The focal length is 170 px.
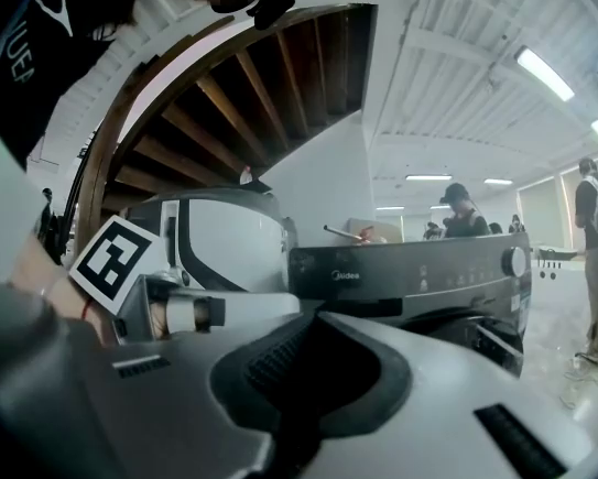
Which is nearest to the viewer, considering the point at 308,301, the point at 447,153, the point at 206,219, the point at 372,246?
the point at 372,246

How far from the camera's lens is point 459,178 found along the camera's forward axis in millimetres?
2816

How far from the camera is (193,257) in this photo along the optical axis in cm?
46.9

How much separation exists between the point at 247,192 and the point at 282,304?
0.51 m

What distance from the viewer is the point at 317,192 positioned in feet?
5.74

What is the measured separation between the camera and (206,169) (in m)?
1.42

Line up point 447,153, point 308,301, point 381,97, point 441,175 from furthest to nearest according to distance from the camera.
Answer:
point 441,175
point 447,153
point 381,97
point 308,301

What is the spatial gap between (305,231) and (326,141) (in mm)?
1088

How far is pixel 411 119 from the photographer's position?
5.669ft

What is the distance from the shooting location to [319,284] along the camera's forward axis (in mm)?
279

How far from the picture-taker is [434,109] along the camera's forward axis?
142.3 cm

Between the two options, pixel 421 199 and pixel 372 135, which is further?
pixel 421 199

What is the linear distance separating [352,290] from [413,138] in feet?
10.19

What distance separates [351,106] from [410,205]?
134.28 inches

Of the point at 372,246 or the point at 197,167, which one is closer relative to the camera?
the point at 372,246

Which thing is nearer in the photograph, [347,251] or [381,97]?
[347,251]

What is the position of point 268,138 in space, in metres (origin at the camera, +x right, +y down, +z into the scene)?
(-0.329, -1.006, 1.493)

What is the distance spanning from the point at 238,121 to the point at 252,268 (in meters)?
1.23

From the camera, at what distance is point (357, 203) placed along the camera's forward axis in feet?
5.62

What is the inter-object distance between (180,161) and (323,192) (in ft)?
4.53

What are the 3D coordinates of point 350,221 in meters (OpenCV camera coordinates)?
(0.535, -0.181, 1.652)

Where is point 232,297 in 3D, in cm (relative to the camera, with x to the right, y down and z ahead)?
(-5.1, 4.4, 12.1)

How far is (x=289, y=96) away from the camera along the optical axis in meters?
1.12
